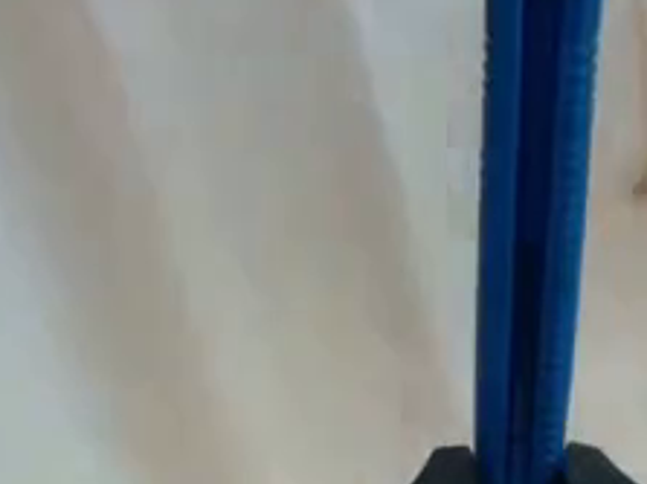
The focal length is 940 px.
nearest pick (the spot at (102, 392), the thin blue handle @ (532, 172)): the thin blue handle @ (532, 172)
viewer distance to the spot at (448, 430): 16.7 cm
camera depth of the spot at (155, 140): 16.7 cm
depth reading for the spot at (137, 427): 17.9 cm
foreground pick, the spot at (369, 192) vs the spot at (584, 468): the spot at (584, 468)
